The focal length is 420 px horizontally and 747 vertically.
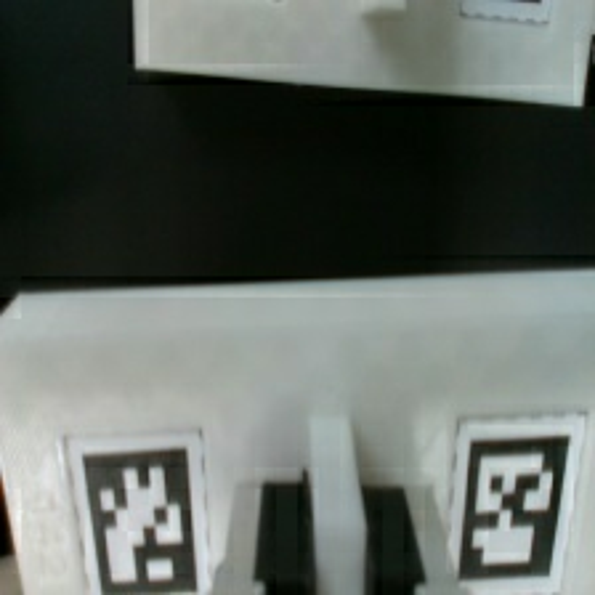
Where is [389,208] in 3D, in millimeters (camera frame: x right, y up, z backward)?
(28, 15, -134)

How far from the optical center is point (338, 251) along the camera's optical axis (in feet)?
0.44

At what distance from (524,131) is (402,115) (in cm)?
3.9

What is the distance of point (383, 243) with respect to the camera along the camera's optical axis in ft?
0.45

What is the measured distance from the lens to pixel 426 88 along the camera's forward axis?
0.377 ft

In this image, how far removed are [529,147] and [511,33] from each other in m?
0.03

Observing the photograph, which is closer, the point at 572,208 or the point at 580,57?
the point at 580,57

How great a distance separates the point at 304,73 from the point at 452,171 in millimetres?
53

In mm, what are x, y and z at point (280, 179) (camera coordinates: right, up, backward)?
(-7, 20, -130)

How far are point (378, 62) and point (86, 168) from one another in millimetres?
87

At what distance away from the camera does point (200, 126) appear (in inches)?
4.97

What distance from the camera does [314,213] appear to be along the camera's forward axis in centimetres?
13.3

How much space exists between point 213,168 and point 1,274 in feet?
0.22

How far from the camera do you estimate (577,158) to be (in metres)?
0.13

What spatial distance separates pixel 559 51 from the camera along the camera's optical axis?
0.12 meters

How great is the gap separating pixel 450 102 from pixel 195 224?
8.2 centimetres

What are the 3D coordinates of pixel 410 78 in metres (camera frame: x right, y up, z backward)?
(0.030, 0.033, -0.114)

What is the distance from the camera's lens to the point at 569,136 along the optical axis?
133 millimetres

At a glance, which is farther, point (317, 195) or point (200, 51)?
point (317, 195)

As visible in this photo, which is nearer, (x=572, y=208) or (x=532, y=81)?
(x=532, y=81)

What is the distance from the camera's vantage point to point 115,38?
4.76 inches
